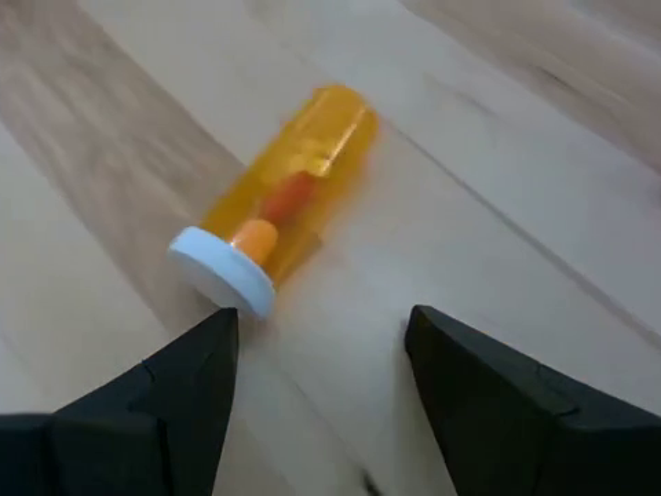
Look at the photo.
[request] In your own frame, how far and which ways do you need to move to touch the small orange medicine bottle at (287,194)? (Unit: inches)
[reply] left by 0.4 inches, then up by 1.2 inches, then forward by 0.5 inches
